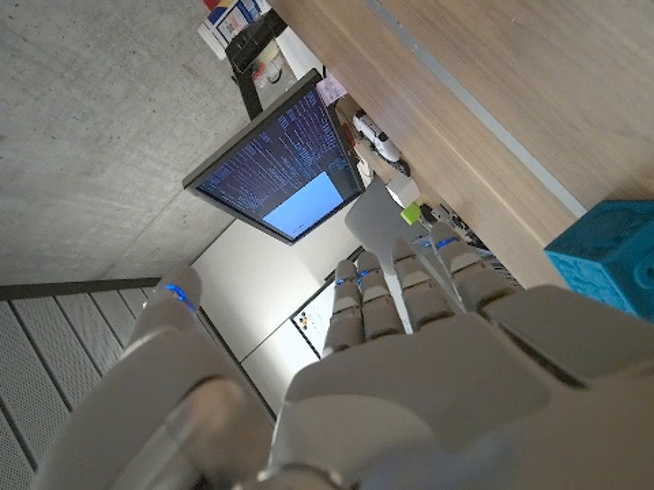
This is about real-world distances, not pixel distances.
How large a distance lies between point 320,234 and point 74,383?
5.478 ft

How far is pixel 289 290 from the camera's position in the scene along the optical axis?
237.9 cm

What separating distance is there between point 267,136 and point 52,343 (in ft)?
4.880

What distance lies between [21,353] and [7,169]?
0.725 metres

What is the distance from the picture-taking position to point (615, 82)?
0.176 metres

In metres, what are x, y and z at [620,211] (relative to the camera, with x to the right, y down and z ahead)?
(0.202, -0.021, 0.219)

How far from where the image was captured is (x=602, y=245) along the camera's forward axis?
0.205m

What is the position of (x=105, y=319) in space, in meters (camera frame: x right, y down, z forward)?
(-1.290, 0.398, 1.686)

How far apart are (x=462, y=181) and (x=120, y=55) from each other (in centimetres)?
119.0

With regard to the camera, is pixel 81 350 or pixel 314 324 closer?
pixel 81 350

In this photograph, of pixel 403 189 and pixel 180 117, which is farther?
pixel 180 117

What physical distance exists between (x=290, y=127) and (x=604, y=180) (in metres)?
0.592

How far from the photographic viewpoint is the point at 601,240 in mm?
209

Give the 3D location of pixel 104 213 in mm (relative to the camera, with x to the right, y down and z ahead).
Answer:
(-1123, -146, 1482)

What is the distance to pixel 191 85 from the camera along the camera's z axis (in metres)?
1.329

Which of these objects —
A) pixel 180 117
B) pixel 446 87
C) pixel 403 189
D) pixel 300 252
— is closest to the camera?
pixel 446 87

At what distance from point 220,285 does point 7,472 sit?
1.613m

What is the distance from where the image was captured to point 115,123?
1.186 meters

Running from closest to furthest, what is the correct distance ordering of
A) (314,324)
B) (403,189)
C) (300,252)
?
(403,189)
(314,324)
(300,252)

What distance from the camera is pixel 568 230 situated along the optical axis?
9.52 inches

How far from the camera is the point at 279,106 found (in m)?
0.638

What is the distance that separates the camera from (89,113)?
42.91 inches

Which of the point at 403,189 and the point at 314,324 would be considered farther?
the point at 314,324
